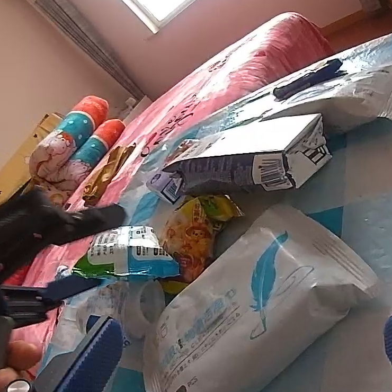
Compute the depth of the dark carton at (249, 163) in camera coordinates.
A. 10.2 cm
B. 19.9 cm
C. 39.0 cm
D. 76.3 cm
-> B
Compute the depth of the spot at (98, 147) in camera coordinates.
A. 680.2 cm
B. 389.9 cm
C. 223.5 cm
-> C
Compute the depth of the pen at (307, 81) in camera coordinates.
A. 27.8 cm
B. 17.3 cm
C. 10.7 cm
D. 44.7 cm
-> A
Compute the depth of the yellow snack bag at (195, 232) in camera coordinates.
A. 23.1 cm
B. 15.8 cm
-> A
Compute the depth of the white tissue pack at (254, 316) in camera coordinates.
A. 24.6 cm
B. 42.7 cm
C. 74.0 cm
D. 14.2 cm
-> D
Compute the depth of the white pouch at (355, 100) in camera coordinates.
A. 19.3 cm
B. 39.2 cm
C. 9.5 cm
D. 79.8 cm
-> A
